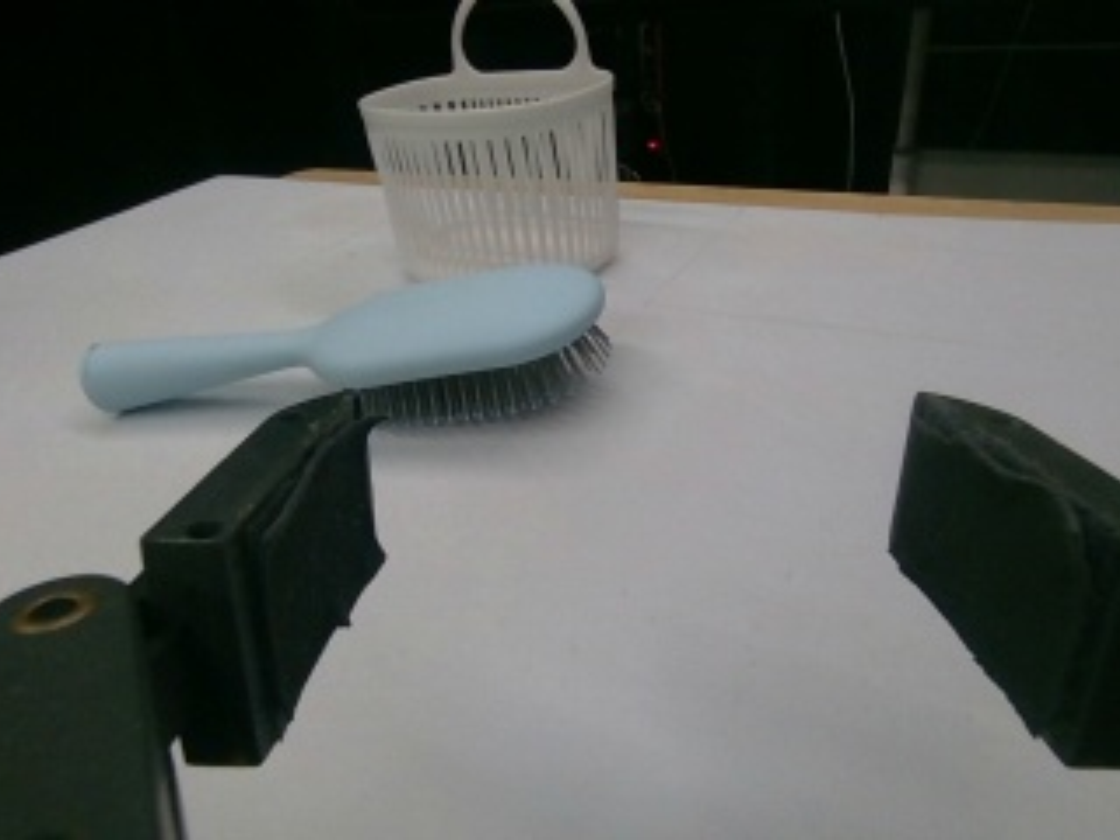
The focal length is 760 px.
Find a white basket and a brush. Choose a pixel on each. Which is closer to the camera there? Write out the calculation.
White basket: pixel (495, 141), depth ≈ 34.0 cm
Brush: pixel (467, 348), depth ≈ 26.3 cm
Compare the depths: 26.3 < 34.0
Answer: brush
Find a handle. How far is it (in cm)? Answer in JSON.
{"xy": [148, 372], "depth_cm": 31.3}
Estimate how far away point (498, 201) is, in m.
0.36
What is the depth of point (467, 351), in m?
0.26
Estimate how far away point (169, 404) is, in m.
0.33
